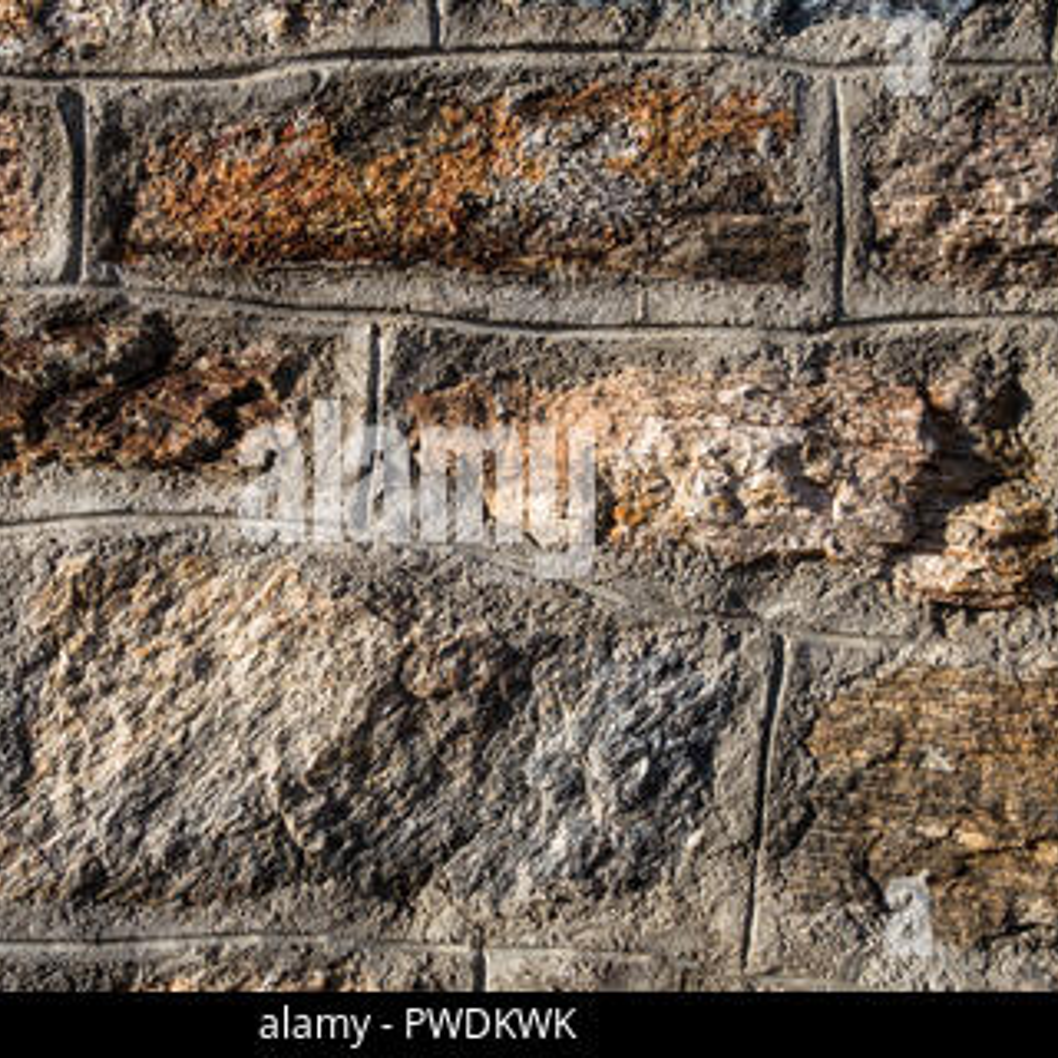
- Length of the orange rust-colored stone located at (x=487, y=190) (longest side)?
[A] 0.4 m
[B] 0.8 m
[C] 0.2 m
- A
